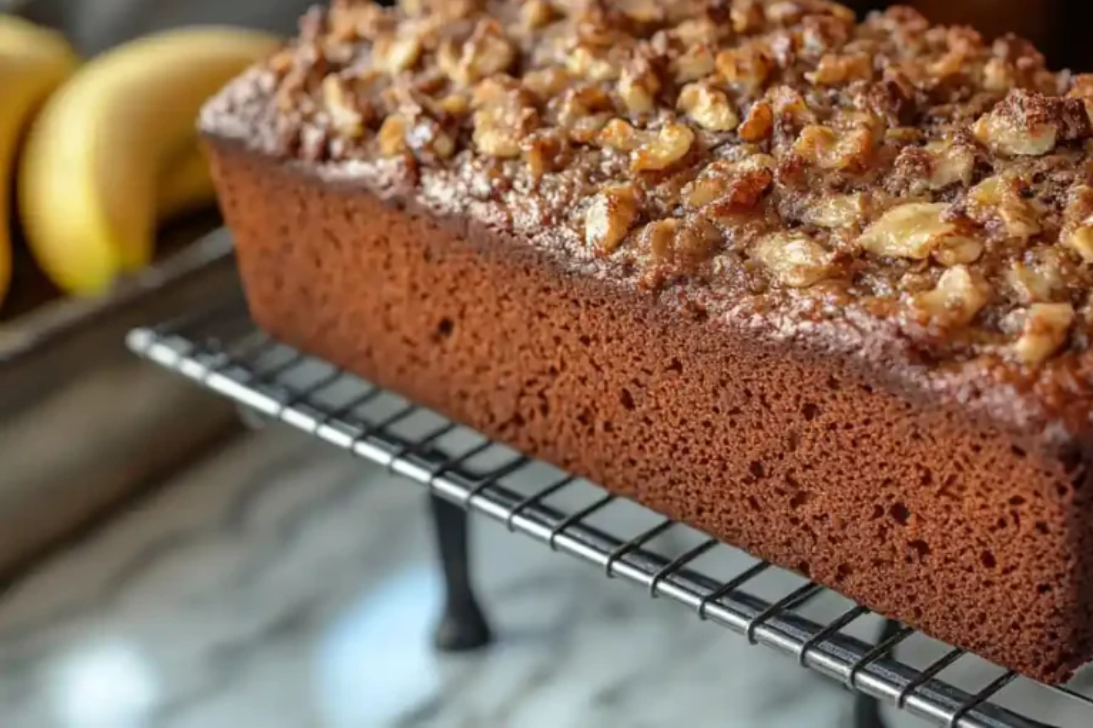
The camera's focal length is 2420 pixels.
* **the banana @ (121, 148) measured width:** 4.0 cm
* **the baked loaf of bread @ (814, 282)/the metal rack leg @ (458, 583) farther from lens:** The metal rack leg
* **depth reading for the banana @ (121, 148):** 55.3 cm
